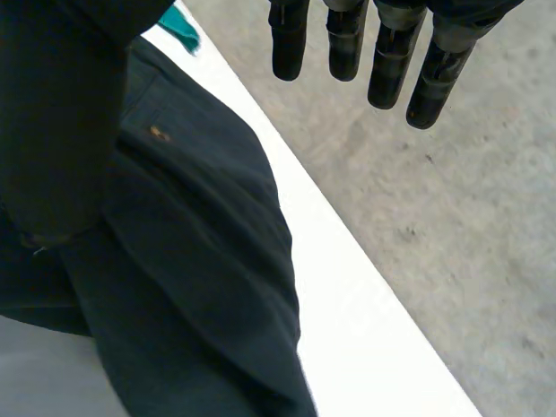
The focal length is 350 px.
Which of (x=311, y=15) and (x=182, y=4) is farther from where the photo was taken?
(x=182, y=4)

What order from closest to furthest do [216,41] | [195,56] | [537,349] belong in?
[537,349]
[195,56]
[216,41]

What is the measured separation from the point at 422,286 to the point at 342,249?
0.485 feet

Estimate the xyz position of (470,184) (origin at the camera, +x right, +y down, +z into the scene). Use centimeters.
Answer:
(27.6, -3.5, 50.5)

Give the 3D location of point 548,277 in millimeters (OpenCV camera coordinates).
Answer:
(351, 90, 458)

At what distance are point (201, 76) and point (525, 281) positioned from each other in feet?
1.757

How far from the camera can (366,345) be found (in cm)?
34.9

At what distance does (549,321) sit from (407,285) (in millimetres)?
177

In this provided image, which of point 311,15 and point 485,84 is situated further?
point 311,15

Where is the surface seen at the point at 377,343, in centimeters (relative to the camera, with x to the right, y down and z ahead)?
(10.4, 14.2, 37.4)

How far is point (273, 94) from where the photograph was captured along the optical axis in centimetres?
67.3

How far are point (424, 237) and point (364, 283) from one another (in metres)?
0.138

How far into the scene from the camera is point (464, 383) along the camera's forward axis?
0.500 meters

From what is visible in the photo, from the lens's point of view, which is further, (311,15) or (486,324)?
(311,15)

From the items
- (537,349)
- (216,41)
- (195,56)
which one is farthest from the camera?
(216,41)

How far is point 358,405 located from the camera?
27.1 centimetres

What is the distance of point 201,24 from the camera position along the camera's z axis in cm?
77.1

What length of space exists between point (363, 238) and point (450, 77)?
0.493 m

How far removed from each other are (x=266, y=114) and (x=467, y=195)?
378 mm

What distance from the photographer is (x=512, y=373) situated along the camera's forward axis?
18.64 inches

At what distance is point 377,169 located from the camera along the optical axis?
57.2cm

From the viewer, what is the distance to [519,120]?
1.570 feet

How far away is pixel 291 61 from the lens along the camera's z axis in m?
0.129
